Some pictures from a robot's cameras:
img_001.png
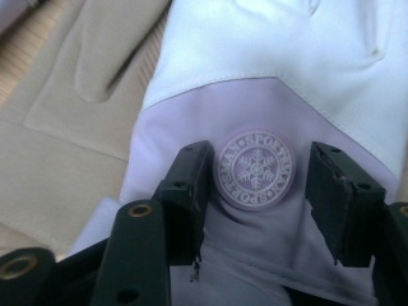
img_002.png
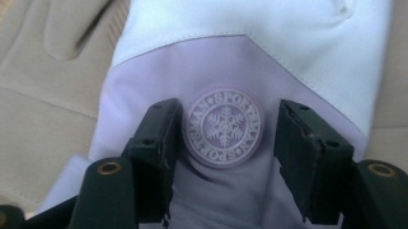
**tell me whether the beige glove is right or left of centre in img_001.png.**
left

